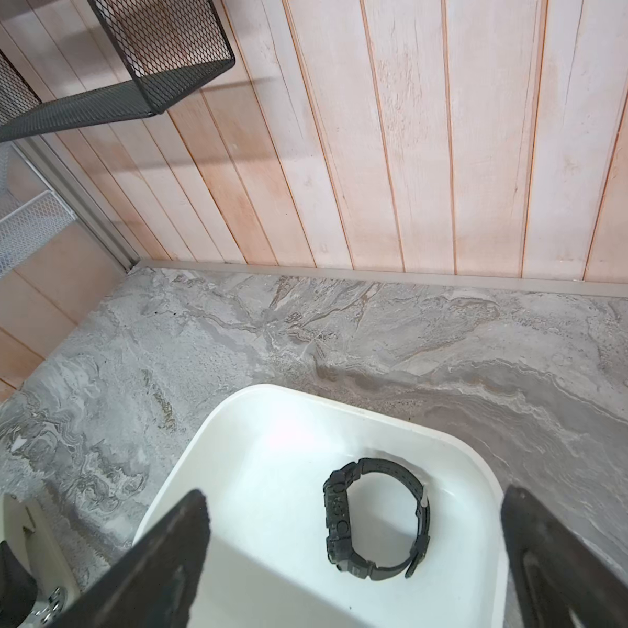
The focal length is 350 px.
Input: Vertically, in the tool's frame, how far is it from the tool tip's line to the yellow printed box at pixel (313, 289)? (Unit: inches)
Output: Not in view
Input: which direction should the robot hand go, and how much, to face the watch at pixel (376, 519) straight on
(Unit: inches)
Output: right 0.4, down 6.9
Input: Give a pixel on any storage box, and its distance along the optical axis in inches.
Output: (257, 436), 13.1 inches
